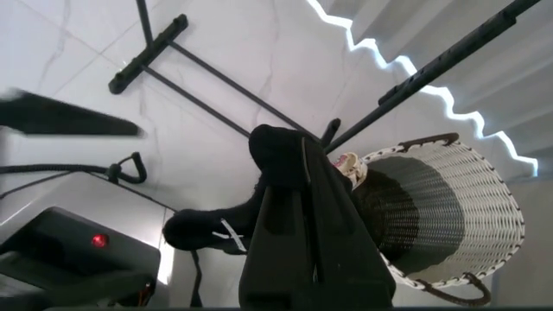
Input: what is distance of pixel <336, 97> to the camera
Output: 119.6 centimetres
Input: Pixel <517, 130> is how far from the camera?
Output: 125.9 centimetres
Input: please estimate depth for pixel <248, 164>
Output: 100.6 centimetres
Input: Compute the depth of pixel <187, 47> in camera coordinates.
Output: 106.7 centimetres
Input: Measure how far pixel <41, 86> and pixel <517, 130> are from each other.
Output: 189.5 centimetres
